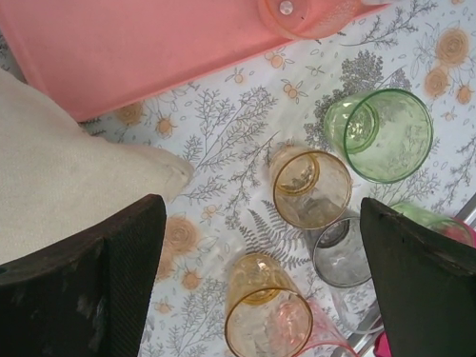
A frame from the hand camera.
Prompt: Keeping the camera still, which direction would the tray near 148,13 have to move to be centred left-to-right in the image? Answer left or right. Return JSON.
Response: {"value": "right"}

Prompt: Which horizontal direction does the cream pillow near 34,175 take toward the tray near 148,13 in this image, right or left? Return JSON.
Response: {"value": "right"}

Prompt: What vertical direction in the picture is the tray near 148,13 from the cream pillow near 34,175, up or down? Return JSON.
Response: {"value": "up"}

